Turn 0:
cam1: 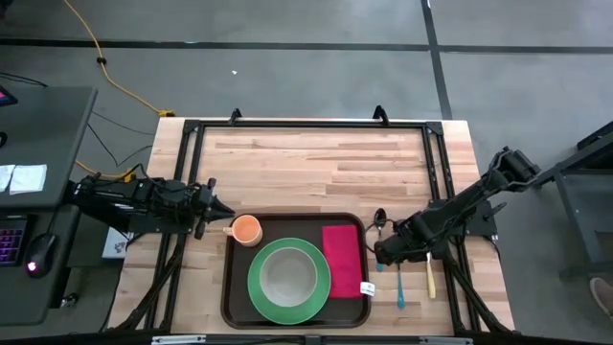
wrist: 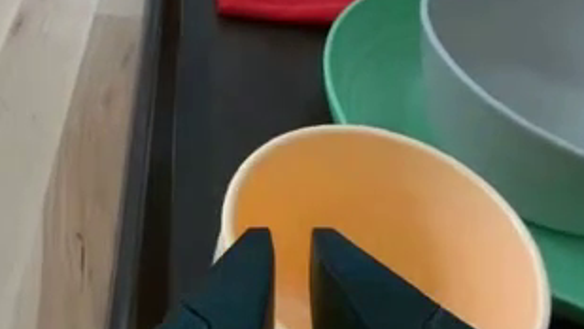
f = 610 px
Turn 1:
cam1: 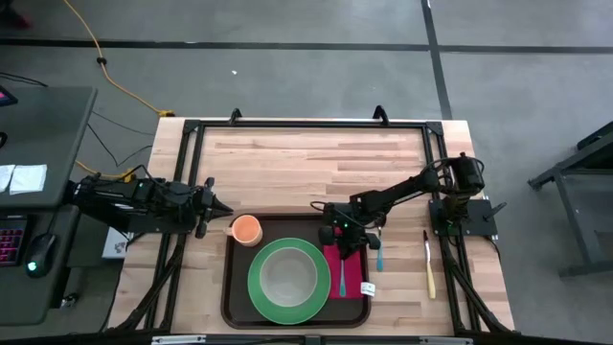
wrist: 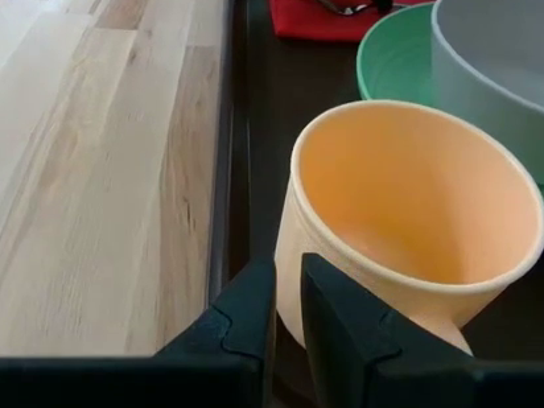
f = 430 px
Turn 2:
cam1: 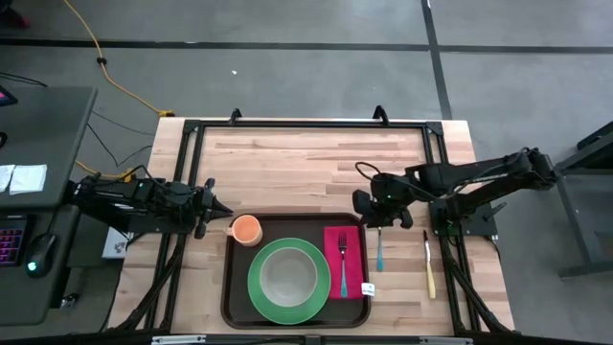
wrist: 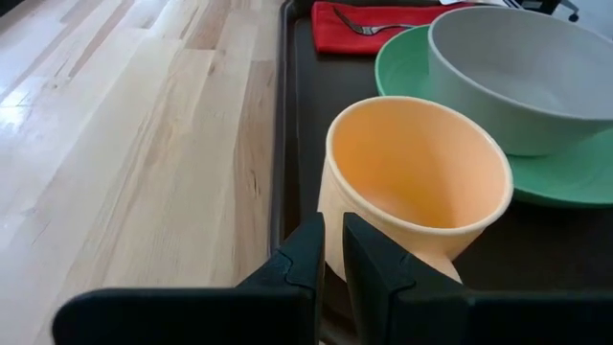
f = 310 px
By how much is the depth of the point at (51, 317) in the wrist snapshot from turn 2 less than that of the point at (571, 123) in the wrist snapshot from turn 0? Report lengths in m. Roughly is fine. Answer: 0.19
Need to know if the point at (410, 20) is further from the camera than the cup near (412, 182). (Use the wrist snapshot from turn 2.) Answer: yes
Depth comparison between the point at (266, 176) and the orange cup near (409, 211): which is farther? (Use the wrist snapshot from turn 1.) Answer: point at (266, 176)
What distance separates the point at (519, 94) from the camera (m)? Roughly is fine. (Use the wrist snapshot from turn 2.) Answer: 0.32
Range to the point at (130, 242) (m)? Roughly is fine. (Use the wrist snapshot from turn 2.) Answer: 0.21
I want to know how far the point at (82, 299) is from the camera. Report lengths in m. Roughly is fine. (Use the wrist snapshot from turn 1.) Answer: 0.20
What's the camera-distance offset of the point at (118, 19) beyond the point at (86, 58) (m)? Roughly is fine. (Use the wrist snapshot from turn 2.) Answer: 0.06
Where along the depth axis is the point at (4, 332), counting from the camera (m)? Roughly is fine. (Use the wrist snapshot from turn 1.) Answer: 0.19
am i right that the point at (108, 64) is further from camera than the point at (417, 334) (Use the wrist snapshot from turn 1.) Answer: yes
